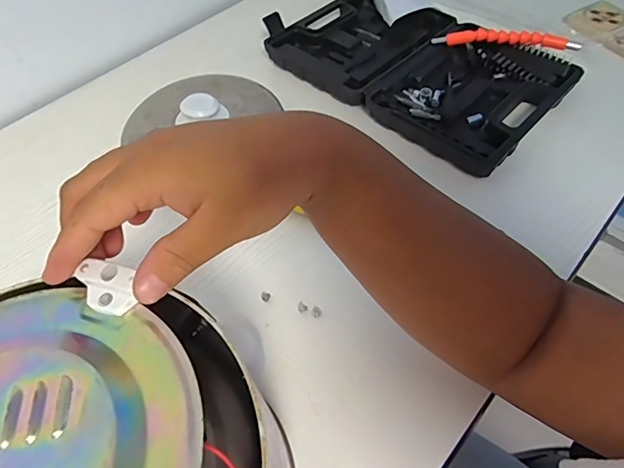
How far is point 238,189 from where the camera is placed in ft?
0.669

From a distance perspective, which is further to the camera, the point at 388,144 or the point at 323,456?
the point at 388,144

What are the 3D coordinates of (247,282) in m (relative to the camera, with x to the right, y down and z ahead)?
(-0.057, 0.042, 0.422)

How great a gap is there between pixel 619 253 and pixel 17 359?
51.13 inches

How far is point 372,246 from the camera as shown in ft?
0.840

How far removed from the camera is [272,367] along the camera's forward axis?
15.03 inches

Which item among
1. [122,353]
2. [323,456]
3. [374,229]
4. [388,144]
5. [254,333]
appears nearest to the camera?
[122,353]

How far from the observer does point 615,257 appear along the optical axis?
115.0 centimetres

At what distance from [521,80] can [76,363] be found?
0.545 meters

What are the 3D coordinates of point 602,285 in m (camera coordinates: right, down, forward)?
(0.737, 0.131, 1.167)

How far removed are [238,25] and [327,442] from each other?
61.0 cm

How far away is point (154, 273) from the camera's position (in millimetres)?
212

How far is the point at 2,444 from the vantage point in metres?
0.194

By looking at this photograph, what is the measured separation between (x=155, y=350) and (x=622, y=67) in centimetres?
65.6

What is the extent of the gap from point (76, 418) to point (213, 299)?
215mm

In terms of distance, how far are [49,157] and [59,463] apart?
1.412 ft

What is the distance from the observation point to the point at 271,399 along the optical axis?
0.366 m

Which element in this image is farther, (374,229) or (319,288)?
(319,288)

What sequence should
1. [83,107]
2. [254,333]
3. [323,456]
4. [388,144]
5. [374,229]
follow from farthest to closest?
[388,144] → [83,107] → [254,333] → [323,456] → [374,229]

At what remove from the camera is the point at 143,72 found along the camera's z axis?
65.7 centimetres

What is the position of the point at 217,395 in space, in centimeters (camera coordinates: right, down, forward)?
(-5.3, 9.0, 27.0)

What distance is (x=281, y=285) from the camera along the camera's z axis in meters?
0.420

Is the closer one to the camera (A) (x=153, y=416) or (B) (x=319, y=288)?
(A) (x=153, y=416)
